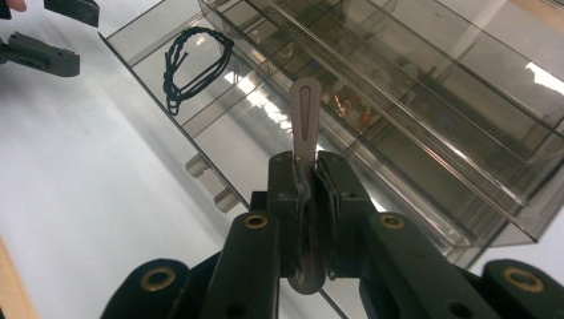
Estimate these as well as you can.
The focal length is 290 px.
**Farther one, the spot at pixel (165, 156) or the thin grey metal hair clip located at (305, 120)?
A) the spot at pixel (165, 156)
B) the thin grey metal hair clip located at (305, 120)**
A

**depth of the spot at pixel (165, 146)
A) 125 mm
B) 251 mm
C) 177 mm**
B

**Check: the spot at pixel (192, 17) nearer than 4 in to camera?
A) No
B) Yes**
A

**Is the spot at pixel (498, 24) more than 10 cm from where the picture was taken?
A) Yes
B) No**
A

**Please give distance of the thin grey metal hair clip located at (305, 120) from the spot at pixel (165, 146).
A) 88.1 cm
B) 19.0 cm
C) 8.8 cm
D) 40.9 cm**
B

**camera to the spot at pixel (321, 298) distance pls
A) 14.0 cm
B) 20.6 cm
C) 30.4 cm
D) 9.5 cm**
B

